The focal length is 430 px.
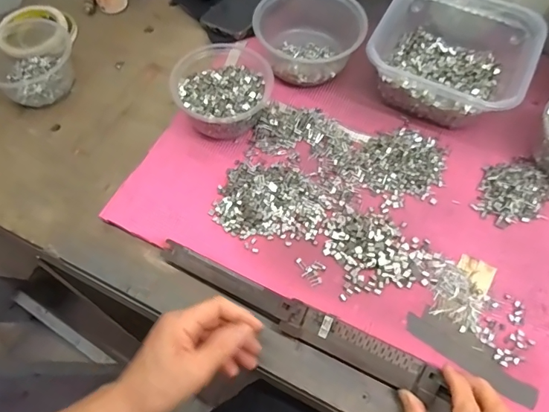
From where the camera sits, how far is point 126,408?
0.324m

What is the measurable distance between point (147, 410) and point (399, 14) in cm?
51.6

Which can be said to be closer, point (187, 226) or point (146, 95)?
point (187, 226)

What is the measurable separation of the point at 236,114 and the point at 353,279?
0.710 feet

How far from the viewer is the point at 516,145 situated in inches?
20.38

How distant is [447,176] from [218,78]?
28.8 cm

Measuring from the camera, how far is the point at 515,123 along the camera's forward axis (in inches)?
20.76

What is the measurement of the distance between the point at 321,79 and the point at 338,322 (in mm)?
305

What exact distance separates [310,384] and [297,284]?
0.094 meters

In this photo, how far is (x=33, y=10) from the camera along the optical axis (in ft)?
1.963

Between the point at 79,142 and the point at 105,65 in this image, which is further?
the point at 105,65

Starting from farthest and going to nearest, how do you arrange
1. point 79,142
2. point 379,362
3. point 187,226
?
point 79,142 → point 187,226 → point 379,362

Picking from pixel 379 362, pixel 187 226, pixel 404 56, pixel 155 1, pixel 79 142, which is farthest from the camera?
pixel 155 1

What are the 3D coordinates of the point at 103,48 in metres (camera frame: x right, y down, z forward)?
(-0.243, -0.223, 0.594)

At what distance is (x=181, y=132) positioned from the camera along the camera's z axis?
51.2 cm

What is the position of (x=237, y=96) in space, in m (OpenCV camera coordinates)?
(-0.042, -0.123, 0.481)

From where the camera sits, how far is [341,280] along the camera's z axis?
0.434 m

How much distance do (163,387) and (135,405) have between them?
1.00 inches

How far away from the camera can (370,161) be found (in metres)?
0.503

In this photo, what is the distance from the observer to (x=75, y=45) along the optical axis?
588 millimetres

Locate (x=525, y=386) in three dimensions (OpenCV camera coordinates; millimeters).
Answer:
(224, 162, 393)

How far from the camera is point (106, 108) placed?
532mm

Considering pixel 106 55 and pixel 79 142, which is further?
pixel 106 55
